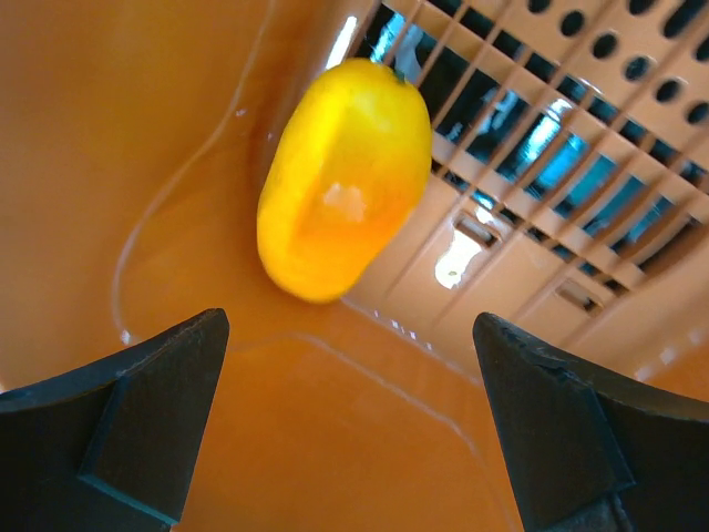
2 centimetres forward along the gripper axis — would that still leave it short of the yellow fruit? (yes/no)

yes

